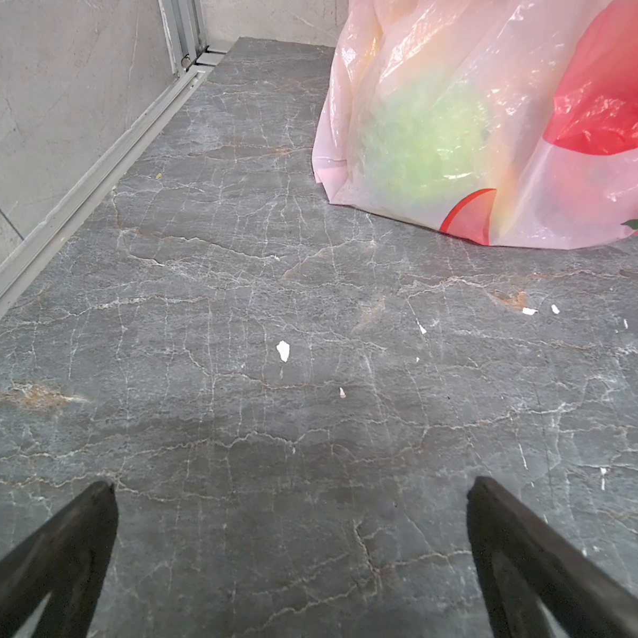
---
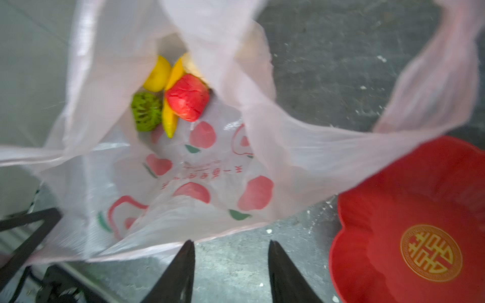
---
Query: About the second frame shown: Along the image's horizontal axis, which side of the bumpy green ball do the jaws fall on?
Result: Right
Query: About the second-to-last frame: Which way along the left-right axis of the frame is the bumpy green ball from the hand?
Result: Right
